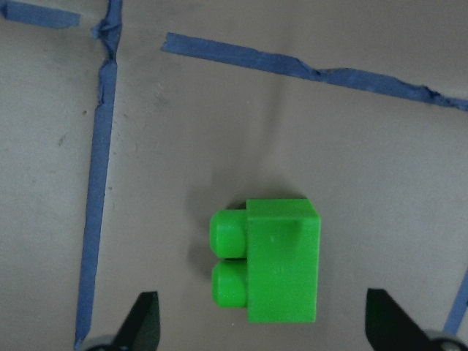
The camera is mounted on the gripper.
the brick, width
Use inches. About 2.2 inches
